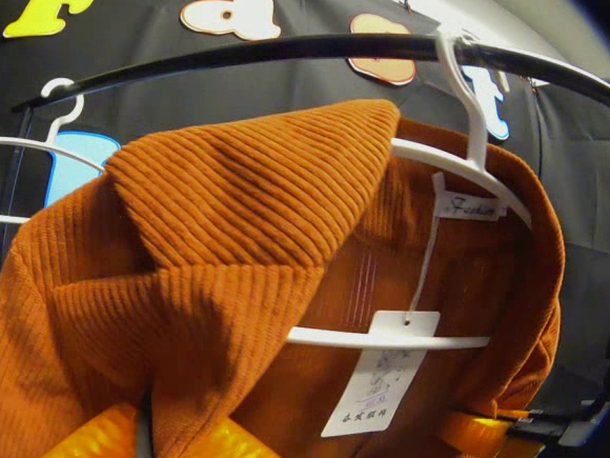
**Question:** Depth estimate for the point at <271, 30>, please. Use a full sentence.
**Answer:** From the viewpoint of this photo, the point at <271, 30> is 69.9 centimeters away.

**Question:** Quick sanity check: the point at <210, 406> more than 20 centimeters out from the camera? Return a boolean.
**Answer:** False

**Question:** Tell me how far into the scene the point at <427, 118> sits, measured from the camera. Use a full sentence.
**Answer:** Relative to the camera, the point at <427, 118> sits at a depth of 77.3 centimeters.

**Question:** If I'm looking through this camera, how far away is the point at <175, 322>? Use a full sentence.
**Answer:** In this image, the depth of the point at <175, 322> is roughly 8.6 centimeters.

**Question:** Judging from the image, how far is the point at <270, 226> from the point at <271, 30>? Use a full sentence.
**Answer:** The distance of the point at <270, 226> from the point at <271, 30> is about 81.8 centimeters.

